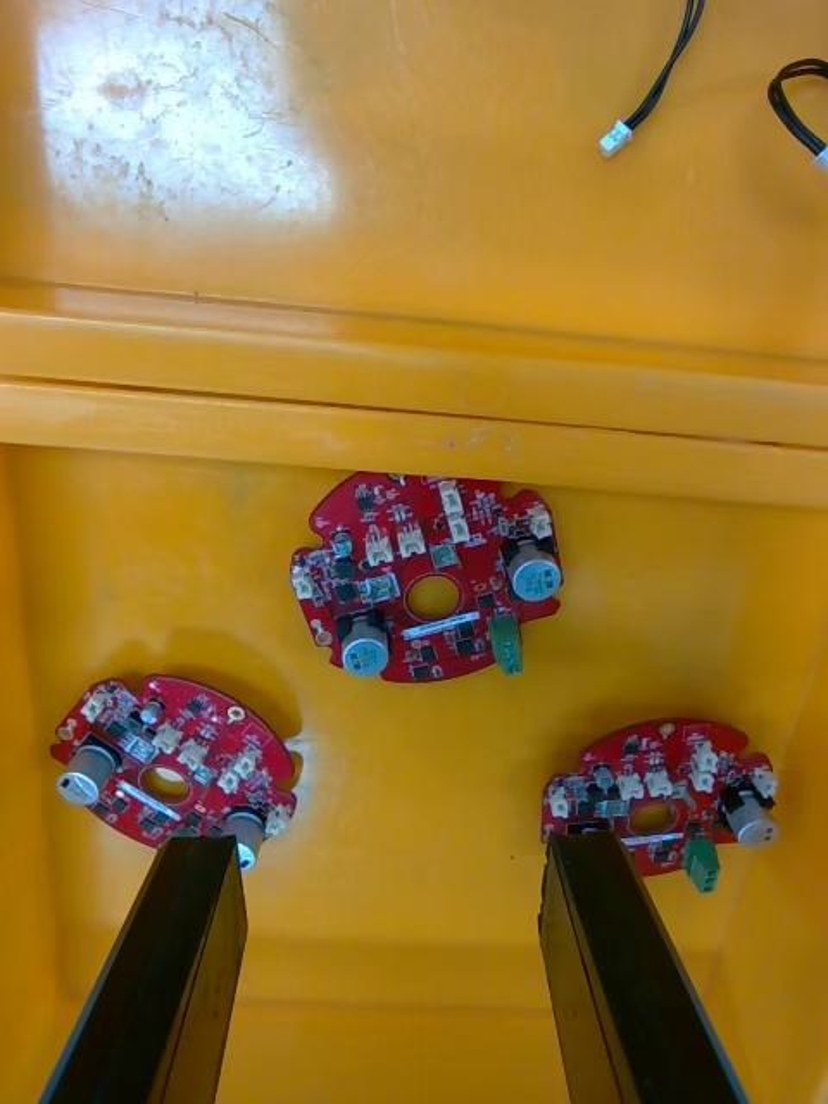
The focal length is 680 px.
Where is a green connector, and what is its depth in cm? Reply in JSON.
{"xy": [699, 859], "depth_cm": 27.8}
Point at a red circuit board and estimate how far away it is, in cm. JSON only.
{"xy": [223, 730], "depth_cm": 24.8}
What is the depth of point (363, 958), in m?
0.306
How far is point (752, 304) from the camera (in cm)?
21.9
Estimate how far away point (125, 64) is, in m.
0.191
